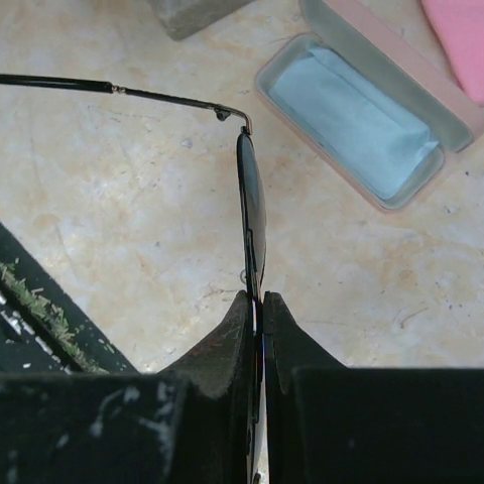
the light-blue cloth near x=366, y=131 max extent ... 13cm
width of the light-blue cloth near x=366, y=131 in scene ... 6cm
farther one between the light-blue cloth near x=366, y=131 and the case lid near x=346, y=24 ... the light-blue cloth
